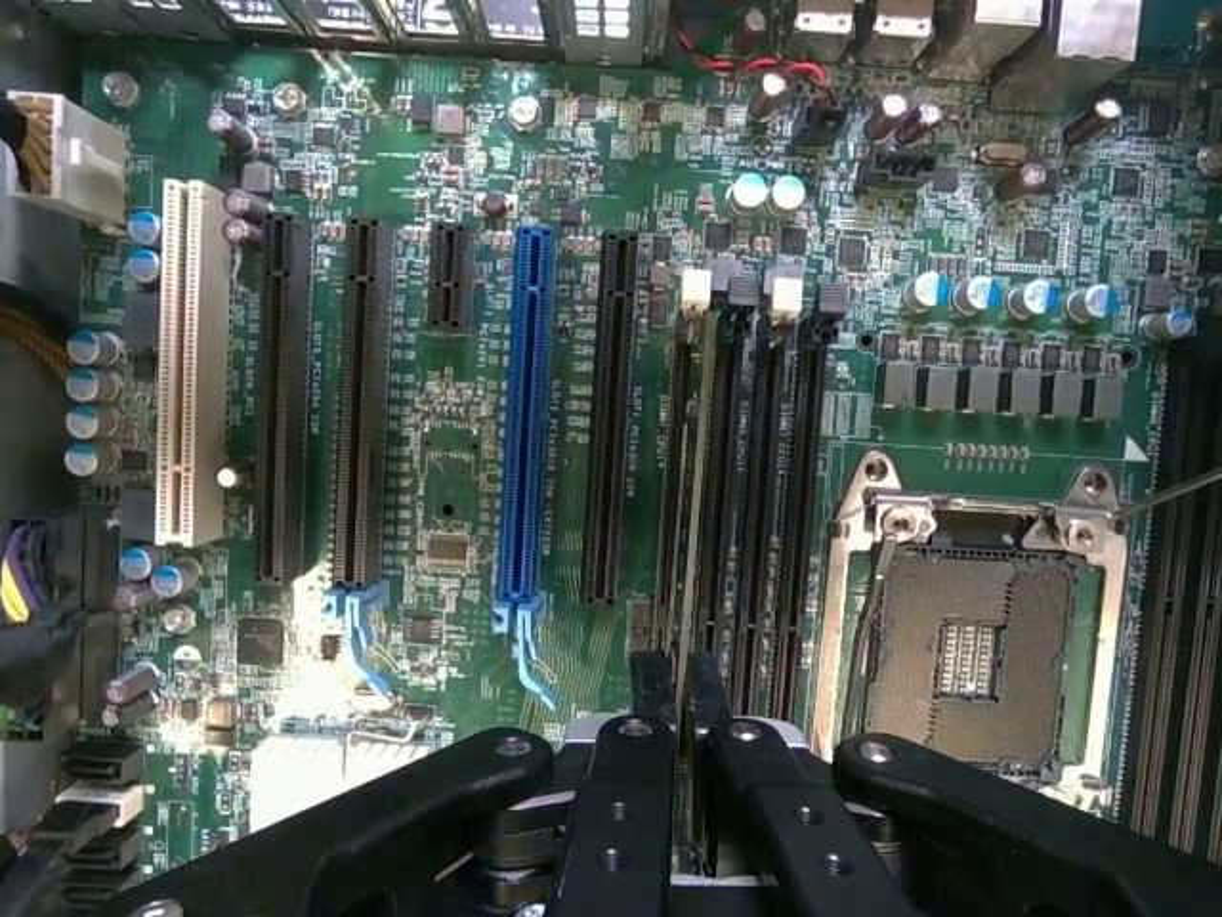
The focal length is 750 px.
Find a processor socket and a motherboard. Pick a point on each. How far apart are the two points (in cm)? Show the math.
Processor socket: at (984, 640), depth ≈ 19.1 cm
Motherboard: at (461, 478), depth ≈ 18.9 cm
Difference in the image plane ≈ 13.9 cm
Depth difference = 19.1 - 18.9 = 0.2 cm
Straight-line distance = √(difference in the image plane² + depth difference²) = √(13.9² + 0.2²) = 13.9 cm
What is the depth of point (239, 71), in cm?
18.1
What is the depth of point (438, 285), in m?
0.177
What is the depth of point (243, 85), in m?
0.182
